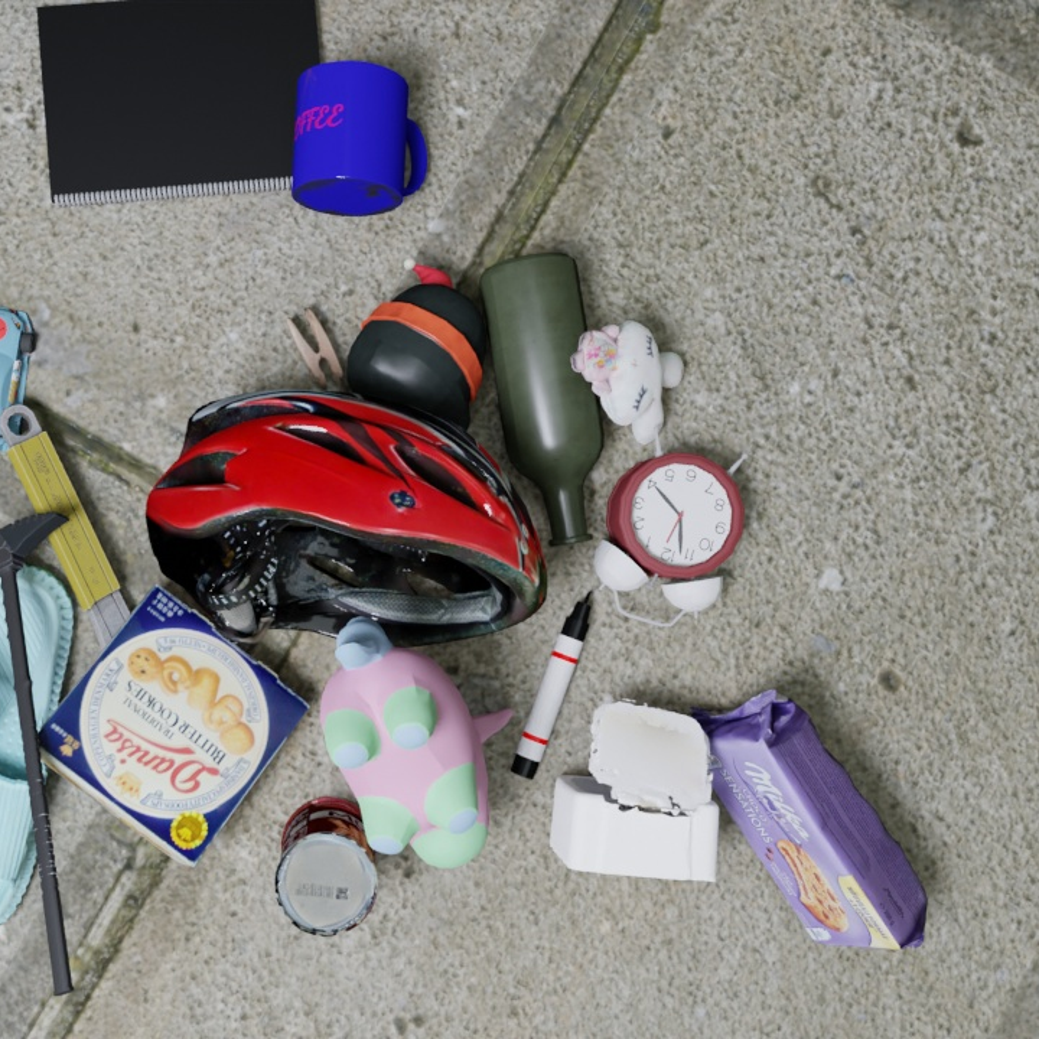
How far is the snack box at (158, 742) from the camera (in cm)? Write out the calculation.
Endpoints: (233, 642), (108, 810)
Physical span: about 14.8 cm
Apparent span = sqrt((233 - 108)^2 + (810 - 642)^2) = 209 px
Focal length: about 1320 px
Distance from the camera = focal length * physical span / apparent span = 1320 * 14.8 / 209 = 93.5 cm
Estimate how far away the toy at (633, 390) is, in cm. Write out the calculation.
Endpoints: (578, 341), (664, 418)
Physical span: about 8.2 cm
Apparent span = sqrt((664 - 578)^2 + (418 - 341)^2) = 115 px
Distance from the camera = focal length * physical span / apparent span = 1320 * 8.2 / 115 = 94.1 cm
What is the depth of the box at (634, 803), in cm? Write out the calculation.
Endpoints: (631, 701), (631, 876)
Physical span: about 12.5 cm
Apparent span = 876 - 701 = 175 px
Distance from the camera = focal length * physical span / apparent span = 1320 * 12.5 / 175 = 94.3 cm
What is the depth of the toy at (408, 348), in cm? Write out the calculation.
Endpoints: (440, 269), (396, 408)
Physical span: about 10.4 cm
Apparent span = sqrt((440 - 396)^2 + (408 - 269)^2) = 146 px
Distance from the camera = focal length * physical span / apparent span = 1320 * 10.4 / 146 = 94.0 cm
